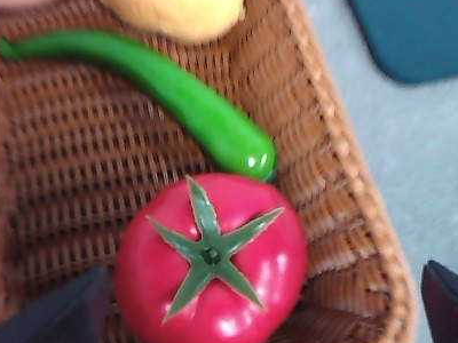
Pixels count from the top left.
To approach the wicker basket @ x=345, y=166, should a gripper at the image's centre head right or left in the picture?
right
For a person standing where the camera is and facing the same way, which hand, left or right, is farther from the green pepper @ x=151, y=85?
right
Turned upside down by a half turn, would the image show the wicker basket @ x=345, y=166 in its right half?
no
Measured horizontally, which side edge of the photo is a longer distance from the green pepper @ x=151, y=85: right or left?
right
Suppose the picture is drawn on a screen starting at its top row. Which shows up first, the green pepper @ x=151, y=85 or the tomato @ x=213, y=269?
the green pepper
